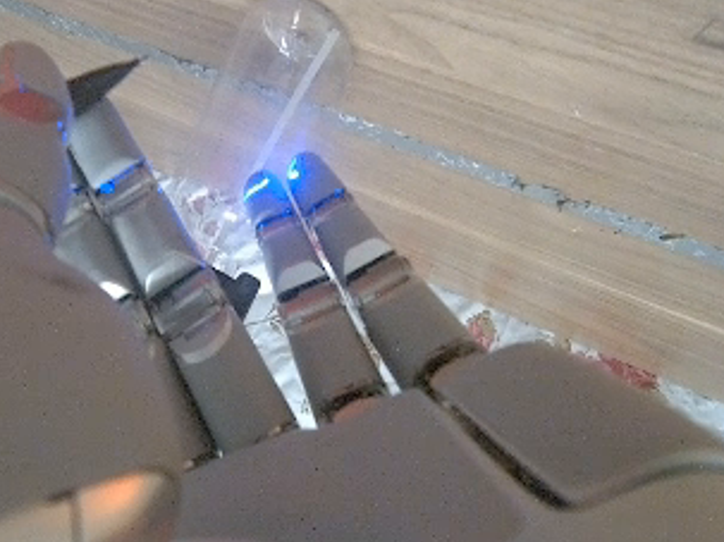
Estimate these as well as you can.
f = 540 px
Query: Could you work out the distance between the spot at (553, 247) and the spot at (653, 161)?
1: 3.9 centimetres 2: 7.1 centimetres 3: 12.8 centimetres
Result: 3
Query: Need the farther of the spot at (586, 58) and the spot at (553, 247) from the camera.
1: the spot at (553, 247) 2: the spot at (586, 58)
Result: 1
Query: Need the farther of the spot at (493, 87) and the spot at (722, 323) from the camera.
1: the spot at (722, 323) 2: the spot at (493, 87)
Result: 1
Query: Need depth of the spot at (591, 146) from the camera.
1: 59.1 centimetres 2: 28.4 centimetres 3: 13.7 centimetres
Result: 2
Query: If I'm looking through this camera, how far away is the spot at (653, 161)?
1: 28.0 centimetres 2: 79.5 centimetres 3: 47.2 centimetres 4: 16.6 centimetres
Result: 1
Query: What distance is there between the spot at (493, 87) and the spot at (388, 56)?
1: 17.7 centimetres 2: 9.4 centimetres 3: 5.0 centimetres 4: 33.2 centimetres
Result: 3
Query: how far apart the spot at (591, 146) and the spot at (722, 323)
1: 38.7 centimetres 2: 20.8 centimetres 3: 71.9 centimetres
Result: 2
